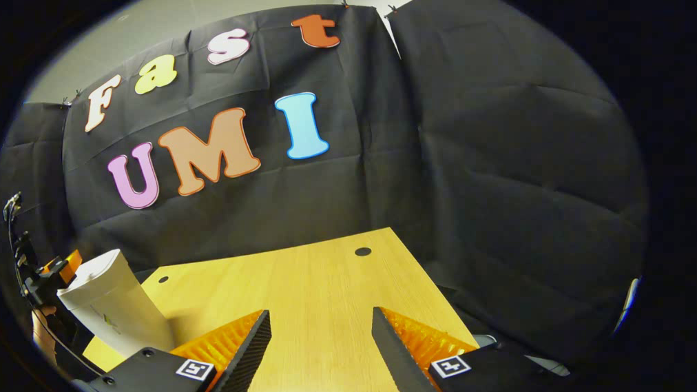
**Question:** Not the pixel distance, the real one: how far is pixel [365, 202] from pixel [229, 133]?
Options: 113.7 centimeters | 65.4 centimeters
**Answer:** 65.4 centimeters

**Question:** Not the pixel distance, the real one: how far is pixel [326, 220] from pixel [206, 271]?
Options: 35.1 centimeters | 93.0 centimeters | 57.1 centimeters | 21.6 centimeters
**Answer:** 57.1 centimeters

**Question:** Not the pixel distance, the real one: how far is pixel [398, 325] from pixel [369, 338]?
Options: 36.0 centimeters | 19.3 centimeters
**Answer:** 36.0 centimeters

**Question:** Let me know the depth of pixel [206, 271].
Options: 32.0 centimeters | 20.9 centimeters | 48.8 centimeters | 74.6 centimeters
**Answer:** 74.6 centimeters

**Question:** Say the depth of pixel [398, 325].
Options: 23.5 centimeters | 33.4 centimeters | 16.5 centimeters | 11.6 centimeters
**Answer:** 11.6 centimeters

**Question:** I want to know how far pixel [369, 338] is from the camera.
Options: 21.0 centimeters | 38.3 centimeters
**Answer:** 38.3 centimeters

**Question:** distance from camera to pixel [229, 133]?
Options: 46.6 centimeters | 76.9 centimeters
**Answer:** 76.9 centimeters

